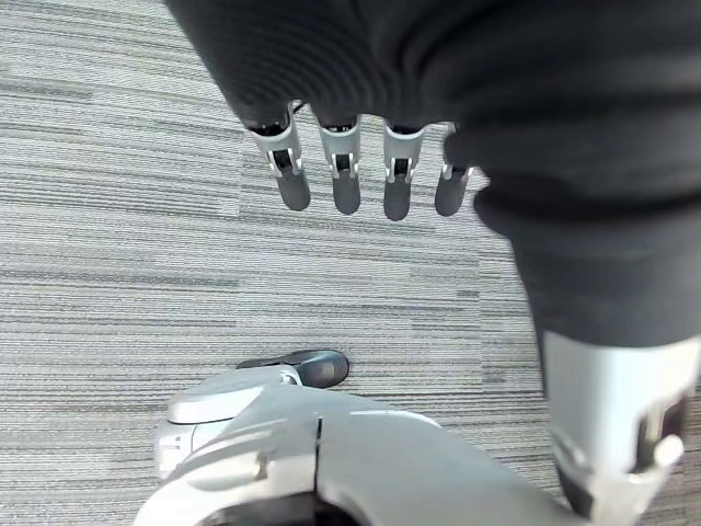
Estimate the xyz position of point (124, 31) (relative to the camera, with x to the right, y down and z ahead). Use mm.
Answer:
(-388, -416, 563)

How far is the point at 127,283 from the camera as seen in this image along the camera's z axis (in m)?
0.515

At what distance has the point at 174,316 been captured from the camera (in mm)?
520

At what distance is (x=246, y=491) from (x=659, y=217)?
0.103 meters

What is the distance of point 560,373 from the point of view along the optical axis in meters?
0.067

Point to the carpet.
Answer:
(122,274)

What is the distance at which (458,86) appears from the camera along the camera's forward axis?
5.9 centimetres

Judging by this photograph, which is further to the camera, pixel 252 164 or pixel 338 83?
pixel 252 164

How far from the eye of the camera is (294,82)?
84 millimetres

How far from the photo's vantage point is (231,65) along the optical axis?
0.264 ft

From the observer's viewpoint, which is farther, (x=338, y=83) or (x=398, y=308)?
(x=398, y=308)

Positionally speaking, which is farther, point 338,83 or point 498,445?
point 498,445

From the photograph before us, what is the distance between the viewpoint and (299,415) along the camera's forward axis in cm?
11.9

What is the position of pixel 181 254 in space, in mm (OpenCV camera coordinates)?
(-275, -44, 533)

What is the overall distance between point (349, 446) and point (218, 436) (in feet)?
0.156

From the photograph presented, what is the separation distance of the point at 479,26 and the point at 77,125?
0.695 meters

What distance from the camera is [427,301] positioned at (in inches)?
23.04

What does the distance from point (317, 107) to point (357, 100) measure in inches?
0.57
